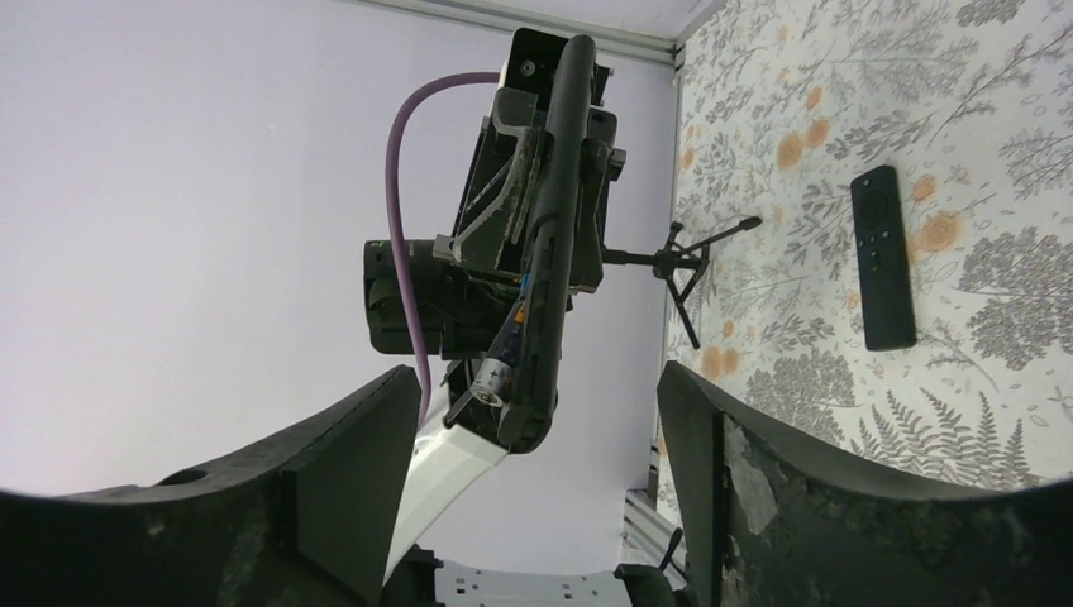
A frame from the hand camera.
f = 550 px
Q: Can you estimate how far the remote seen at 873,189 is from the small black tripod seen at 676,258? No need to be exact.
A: 267 millimetres
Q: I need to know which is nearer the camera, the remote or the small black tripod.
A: the remote
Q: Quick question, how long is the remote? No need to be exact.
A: 149 millimetres
